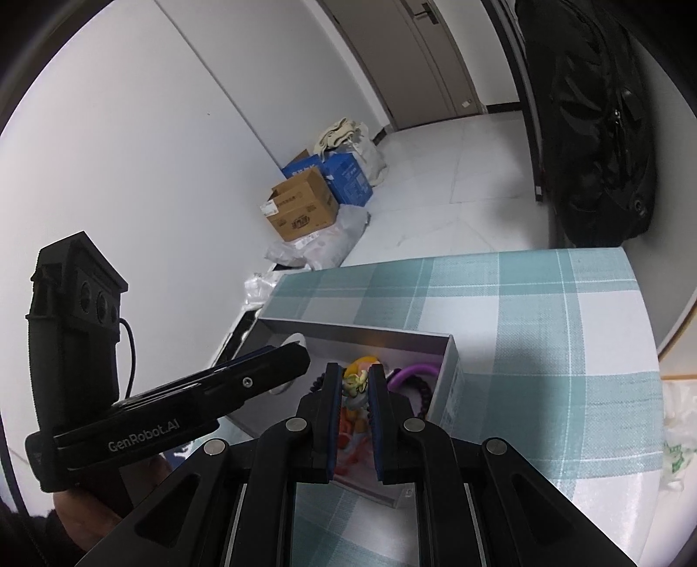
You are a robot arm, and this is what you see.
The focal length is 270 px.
Operator: closer one? the spot at pixel <218, 397> / the spot at pixel <466, 465>
Robot: spot at pixel <466, 465>
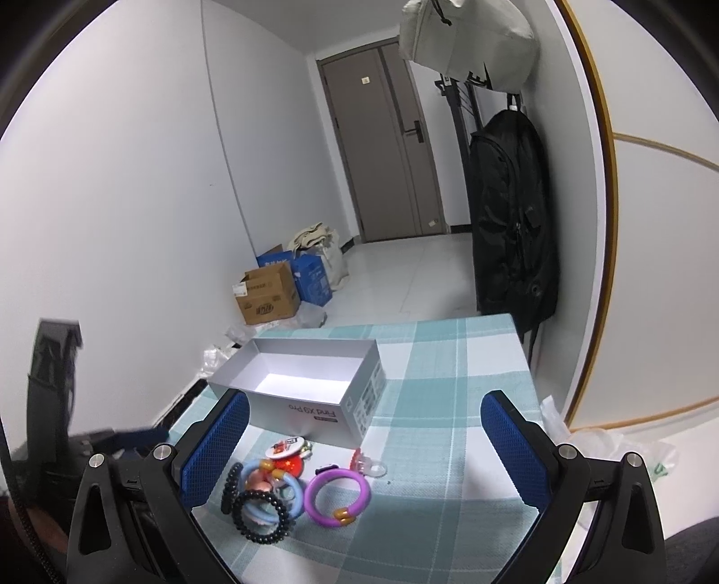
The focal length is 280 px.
Operator: closer one? the spot at pixel <343, 229> / the box near <296, 386>
Robot: box near <296, 386>
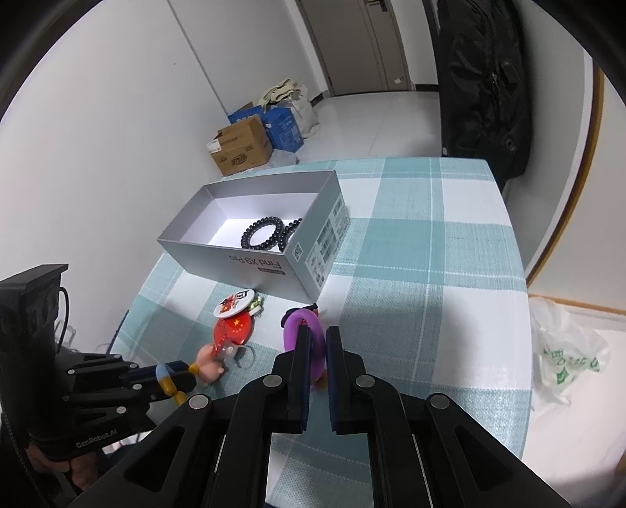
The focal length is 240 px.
Operator: closer one? the spot at pixel <222, 117> / the open silver box near <274, 270>
Robot: open silver box near <274, 270>
